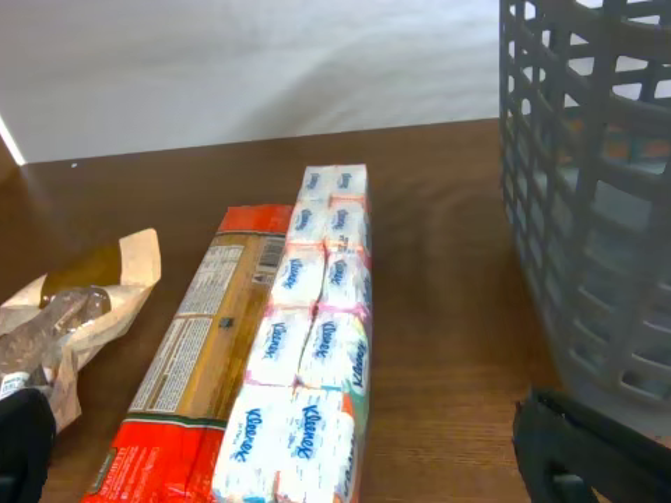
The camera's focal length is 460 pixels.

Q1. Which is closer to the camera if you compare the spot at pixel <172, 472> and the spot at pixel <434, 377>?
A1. the spot at pixel <172, 472>

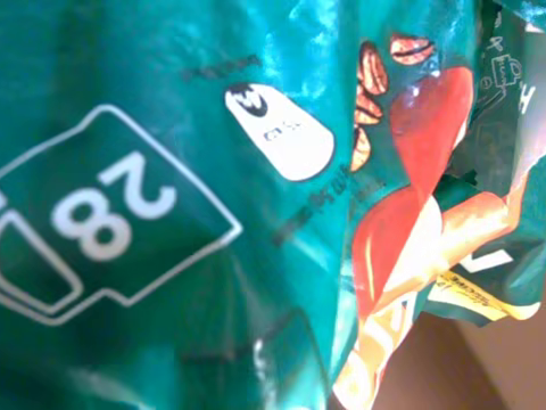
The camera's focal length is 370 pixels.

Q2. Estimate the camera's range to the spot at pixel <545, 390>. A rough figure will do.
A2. 51 cm

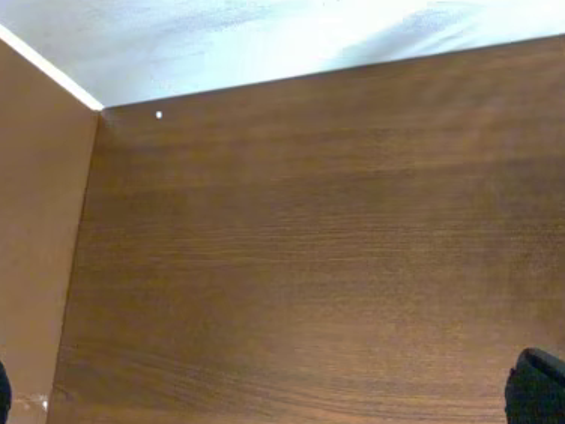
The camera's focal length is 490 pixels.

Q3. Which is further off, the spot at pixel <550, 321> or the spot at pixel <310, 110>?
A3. the spot at pixel <310, 110>

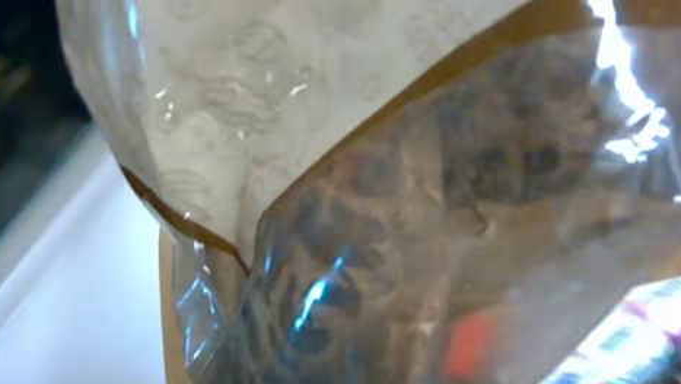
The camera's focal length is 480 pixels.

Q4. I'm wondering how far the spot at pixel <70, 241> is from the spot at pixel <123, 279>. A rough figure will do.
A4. 6 cm

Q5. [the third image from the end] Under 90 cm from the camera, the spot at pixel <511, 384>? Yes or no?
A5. yes

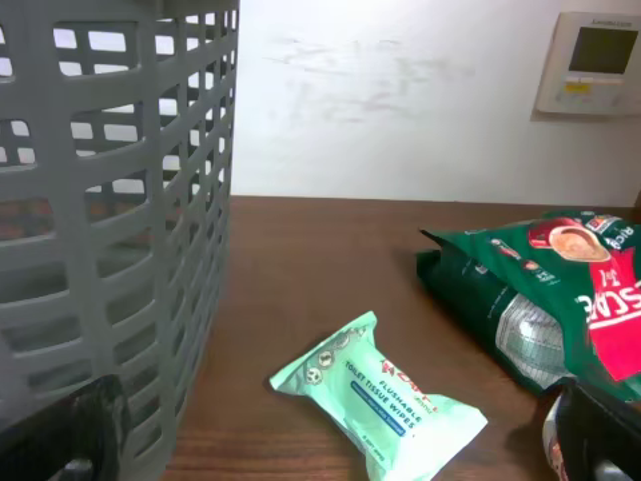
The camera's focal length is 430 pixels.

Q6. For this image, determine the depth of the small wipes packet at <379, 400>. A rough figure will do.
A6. 26 cm

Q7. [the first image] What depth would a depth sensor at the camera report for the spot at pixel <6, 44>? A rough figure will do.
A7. 57 cm

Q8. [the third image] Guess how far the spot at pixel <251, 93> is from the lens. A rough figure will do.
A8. 68 cm

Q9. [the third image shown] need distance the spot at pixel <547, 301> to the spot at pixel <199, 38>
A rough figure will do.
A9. 48 cm

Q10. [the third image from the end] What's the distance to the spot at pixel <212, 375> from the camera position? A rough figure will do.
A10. 56 cm

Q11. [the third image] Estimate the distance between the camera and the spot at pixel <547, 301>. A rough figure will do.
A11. 48 cm

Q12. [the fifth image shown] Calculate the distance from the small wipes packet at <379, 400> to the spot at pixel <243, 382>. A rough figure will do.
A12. 11 cm

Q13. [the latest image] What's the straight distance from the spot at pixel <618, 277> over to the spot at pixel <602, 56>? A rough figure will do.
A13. 35 cm

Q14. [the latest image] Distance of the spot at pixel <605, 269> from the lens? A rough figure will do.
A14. 35 cm

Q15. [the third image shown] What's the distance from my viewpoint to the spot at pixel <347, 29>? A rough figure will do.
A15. 57 cm

